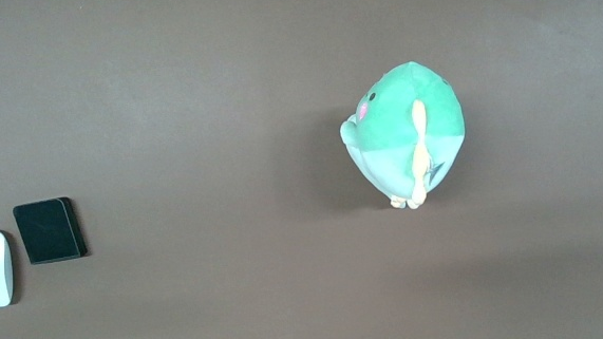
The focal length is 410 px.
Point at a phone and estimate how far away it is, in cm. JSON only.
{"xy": [50, 230], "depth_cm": 55.2}
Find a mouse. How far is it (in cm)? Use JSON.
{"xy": [3, 270], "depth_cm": 56.2}
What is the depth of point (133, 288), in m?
0.584
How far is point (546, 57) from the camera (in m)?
0.519
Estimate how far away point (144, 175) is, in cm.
55.2
